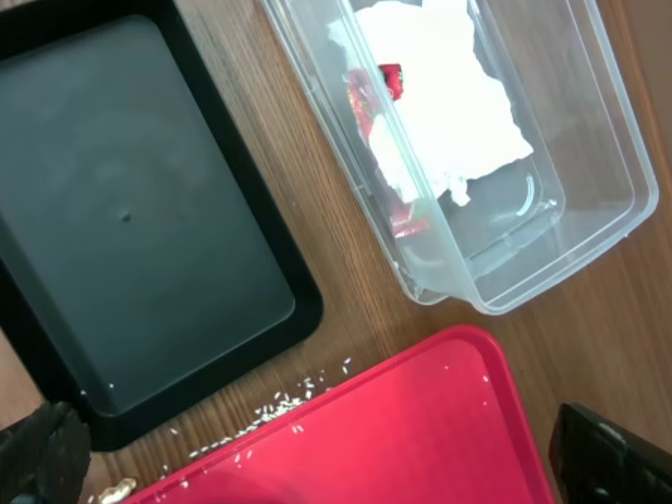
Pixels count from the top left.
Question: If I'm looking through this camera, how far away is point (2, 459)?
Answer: 7.0 cm.

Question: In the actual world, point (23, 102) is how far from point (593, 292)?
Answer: 51.9 cm.

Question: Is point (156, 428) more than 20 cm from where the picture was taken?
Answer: Yes.

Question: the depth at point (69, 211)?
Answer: 32.6 cm.

